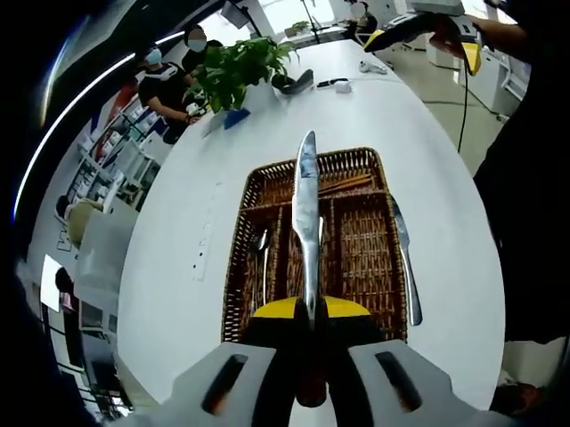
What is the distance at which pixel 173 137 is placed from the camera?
3.782 ft

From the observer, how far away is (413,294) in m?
0.215

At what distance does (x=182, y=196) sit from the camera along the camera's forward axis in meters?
0.529

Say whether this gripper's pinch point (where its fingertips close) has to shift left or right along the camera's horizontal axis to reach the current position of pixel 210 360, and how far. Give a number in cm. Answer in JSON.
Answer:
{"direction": "left", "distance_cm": 3.2}

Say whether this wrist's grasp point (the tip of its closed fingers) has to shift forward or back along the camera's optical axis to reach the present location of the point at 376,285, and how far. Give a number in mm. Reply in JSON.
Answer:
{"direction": "forward", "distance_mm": 114}

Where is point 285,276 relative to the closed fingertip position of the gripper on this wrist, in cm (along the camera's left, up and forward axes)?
(2.4, -4.0, 16.0)

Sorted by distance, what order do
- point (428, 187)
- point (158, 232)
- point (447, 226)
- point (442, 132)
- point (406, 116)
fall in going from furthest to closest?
point (158, 232)
point (406, 116)
point (442, 132)
point (428, 187)
point (447, 226)

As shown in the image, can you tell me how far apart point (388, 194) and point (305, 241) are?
0.176 m

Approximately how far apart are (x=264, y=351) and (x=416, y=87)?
2.504m

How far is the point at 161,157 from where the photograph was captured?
2056mm

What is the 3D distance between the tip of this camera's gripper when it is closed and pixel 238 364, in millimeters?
75

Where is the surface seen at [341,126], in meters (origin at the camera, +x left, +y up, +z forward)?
(-0.097, 0.231, 0.423)

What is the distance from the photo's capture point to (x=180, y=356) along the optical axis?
26.7 centimetres

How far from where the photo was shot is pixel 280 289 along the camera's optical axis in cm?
26.6

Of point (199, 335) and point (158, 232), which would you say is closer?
point (199, 335)

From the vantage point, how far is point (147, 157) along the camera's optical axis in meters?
1.817

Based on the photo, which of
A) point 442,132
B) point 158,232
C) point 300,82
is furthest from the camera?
point 300,82

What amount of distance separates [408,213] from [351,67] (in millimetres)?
775

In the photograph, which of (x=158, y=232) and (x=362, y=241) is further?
(x=158, y=232)

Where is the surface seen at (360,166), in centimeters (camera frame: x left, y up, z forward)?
(-10.8, 9.8, 33.1)

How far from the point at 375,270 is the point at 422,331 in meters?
0.119

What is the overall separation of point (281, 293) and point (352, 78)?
2.452 feet

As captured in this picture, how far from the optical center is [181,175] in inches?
24.00

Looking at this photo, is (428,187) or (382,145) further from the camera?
(382,145)

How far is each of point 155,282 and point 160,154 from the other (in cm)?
258.2

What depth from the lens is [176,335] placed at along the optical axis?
29.5cm

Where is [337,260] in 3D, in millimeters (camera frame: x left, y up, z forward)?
(-52, -61, 270)
